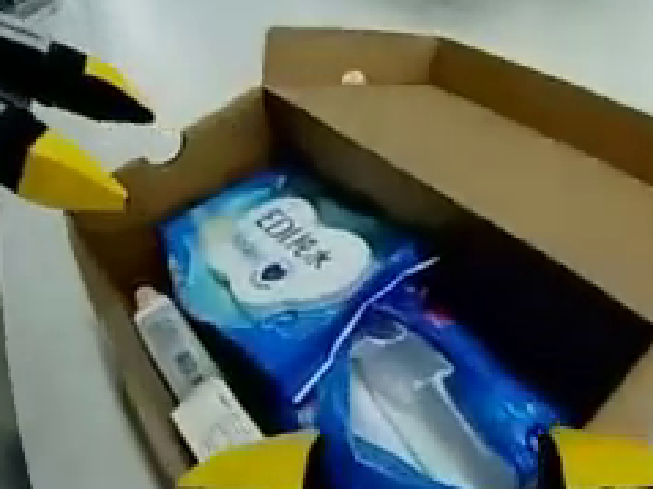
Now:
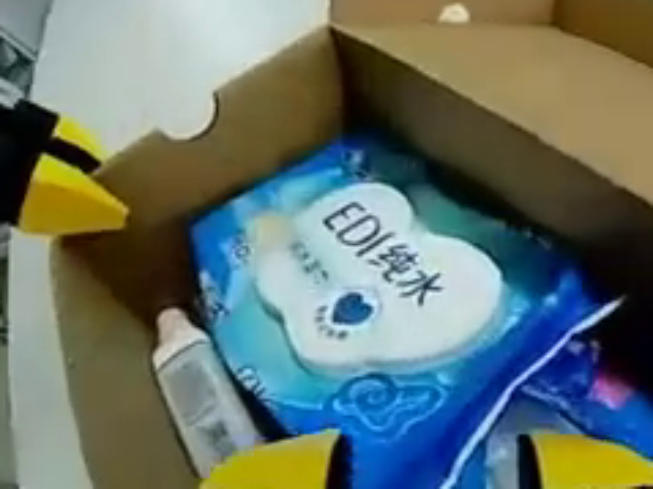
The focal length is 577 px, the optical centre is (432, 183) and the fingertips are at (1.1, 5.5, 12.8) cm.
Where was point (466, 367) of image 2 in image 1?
[342, 302]
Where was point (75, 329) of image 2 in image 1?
[90, 281]
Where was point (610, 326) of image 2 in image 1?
[432, 274]
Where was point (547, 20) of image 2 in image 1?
[425, 79]
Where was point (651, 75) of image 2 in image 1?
[497, 120]
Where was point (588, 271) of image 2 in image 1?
[421, 244]
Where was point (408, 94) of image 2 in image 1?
[317, 137]
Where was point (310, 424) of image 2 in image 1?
[245, 337]
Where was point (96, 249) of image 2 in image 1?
[93, 232]
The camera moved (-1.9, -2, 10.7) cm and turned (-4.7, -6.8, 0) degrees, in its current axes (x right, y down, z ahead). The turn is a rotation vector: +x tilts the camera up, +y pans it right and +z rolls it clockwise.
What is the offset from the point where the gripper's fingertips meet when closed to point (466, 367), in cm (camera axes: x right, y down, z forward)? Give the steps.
Same point in image 1: (342, 302)
Lens distortion: small
Corrected for the turn = (342, 302) rotated by (4.7, 6.8, 0) degrees = (412, 252)
Shift in y = 252 - 367 = -115 px
Pixels from centre = 252 - 183 = 69 px
Depth = (focal length * move down - pixels from centre * move ahead) / shift = (577 * (-2) - 69 * 10.7) / (-115) = (-1154 - 738.3) / (-115) = -1892.3 / (-115) = 16.5 cm
Right of the camera ≈ 1.0 cm
Down from the camera ≈ 5.4 cm
From the fingertips = (right, down, depth) - fingertips = (1.0, 5.4, 16.5) - (1.1, 5.5, 12.8) = (-0.1, -0.1, 3.7) cm
Would closing now pinch that exact spot? no
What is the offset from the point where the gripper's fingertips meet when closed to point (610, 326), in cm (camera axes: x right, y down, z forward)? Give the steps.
Same point in image 1: (432, 274)
Lens distortion: too large to triangulate
Estimated depth ≈ 16.5 cm
Right of the camera ≈ 5.4 cm
Down from the camera ≈ 4.3 cm
From the fingertips = (right, down, depth) - fingertips = (5.4, 4.3, 16.5) - (1.1, 5.5, 12.8) = (4.3, -1.2, 3.7) cm
Would closing now pinch that exact spot? no
